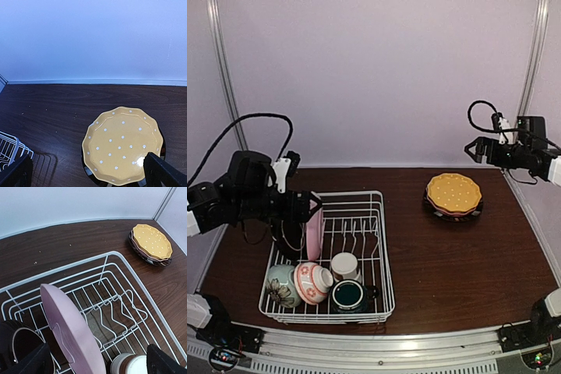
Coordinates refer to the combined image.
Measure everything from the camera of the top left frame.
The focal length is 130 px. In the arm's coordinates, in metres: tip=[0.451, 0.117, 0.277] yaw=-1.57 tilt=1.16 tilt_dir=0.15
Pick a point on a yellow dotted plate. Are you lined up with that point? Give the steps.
Yellow dotted plate: at (123, 144)
Where the gripper would land if it went straight down: (120, 178)
Error right in the image: about 0.014 m
Error up in the image: about 0.080 m
Image right, in the arm's axes = (cos(yaw), sin(yaw)) = (cos(-1.57), sin(-1.57)) = (0.001, -1.000)
Image up, in the arm's axes = (-sin(yaw), cos(yaw)) = (1.000, 0.001)
Move = error right * image right + error up * image up = 0.014 * (0.001, -1.000) + 0.080 * (1.000, 0.001) = (0.080, -0.014) m
Target = tip + move = (0.451, 0.117) + (0.080, -0.014) = (0.531, 0.103) m
Length of the move = sqrt(0.080^2 + (-0.014)^2) = 0.081 m
Lined up (within 0.02 m)? 0.081 >= 0.02, so no
